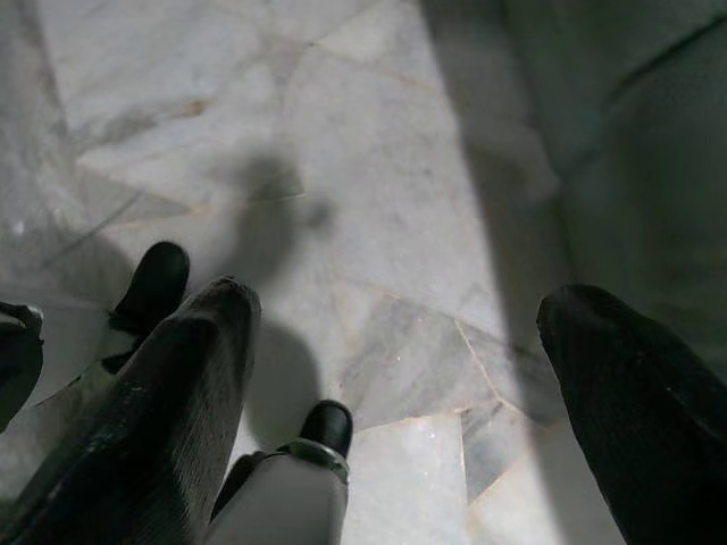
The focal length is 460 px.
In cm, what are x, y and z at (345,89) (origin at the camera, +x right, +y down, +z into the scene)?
(-2.4, -26.4, 67.8)

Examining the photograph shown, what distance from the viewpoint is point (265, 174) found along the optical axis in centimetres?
67.2

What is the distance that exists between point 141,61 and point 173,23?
7.5 centimetres

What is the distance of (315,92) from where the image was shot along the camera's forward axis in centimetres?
67.8

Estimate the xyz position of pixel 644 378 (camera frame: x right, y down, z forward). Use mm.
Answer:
(41, 16, 67)

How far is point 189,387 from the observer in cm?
6.5

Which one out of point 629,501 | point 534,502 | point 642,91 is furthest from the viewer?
point 534,502

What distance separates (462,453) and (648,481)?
627mm

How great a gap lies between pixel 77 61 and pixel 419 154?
1.735ft

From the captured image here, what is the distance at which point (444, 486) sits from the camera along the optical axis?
0.64 m

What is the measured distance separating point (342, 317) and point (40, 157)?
1.657 ft

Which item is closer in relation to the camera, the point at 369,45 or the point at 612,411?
the point at 612,411

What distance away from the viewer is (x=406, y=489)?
640 mm

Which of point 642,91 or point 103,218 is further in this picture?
point 103,218

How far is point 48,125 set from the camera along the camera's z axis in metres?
0.68

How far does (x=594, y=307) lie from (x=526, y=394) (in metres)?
0.62

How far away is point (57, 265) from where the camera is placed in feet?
2.19

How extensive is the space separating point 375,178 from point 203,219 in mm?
256

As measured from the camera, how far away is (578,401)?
85mm

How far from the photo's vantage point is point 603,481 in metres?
0.08

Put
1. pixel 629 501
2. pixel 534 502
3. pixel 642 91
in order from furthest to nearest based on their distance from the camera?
1. pixel 534 502
2. pixel 642 91
3. pixel 629 501

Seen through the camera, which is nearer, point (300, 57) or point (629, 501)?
point (629, 501)

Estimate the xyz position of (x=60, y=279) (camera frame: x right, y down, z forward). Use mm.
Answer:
(-437, 17, 666)
